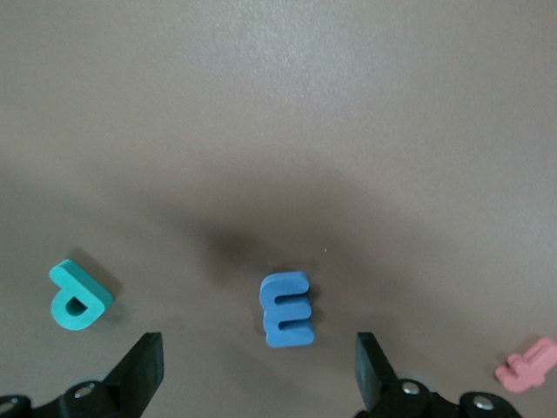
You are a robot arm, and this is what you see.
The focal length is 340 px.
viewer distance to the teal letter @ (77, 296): 162 mm
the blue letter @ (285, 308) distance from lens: 166 mm
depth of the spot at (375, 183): 155 mm
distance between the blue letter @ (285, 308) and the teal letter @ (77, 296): 101 mm
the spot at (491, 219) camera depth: 159 mm
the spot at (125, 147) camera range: 152 mm
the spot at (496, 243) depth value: 162 mm
